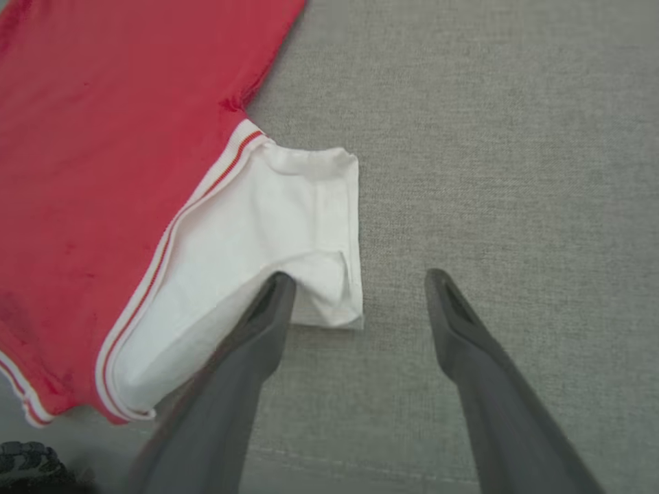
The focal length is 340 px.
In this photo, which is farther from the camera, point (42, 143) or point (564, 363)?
point (42, 143)

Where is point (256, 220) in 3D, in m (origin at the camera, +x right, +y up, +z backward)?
(-0.034, 0.012, -0.158)

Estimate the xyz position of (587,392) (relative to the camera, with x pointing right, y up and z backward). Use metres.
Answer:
(0.098, -0.056, -0.121)

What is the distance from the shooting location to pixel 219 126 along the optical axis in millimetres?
194

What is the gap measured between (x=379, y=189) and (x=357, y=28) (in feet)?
0.375

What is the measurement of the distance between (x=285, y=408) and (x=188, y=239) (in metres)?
0.089

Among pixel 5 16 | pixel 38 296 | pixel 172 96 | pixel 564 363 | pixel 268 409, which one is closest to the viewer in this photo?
pixel 564 363

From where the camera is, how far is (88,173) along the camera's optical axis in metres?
0.209

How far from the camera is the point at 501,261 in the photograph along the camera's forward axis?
0.141 meters

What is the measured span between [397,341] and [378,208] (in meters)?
0.062

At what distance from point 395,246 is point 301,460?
99 mm

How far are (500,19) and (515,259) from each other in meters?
0.145

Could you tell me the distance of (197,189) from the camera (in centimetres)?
17.6

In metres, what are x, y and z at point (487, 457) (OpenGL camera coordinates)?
(0.031, -0.041, -0.063)

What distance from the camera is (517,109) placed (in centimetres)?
16.1

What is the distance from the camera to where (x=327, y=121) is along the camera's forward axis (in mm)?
182

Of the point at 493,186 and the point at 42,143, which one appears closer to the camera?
the point at 493,186

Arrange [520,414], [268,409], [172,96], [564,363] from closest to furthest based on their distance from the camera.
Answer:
[520,414], [564,363], [268,409], [172,96]

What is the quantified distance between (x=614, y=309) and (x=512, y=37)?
151 millimetres

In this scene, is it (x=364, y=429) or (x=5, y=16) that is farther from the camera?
(x=5, y=16)

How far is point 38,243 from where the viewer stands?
0.196 meters

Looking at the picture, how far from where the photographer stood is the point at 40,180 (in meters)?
0.217

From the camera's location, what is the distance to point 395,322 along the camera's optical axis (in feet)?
0.475
